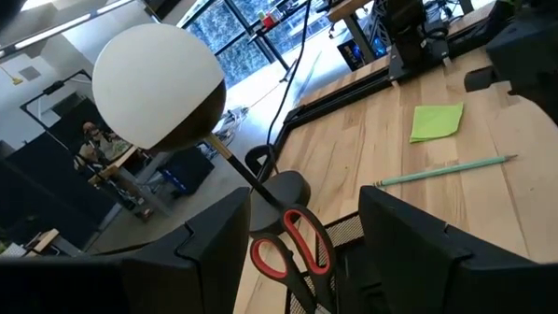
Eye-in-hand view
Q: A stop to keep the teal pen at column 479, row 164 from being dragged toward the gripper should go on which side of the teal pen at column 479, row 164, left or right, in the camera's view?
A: left
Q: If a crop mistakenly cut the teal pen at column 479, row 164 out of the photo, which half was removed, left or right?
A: right
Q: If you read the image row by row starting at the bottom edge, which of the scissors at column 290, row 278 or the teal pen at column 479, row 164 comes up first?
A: the scissors
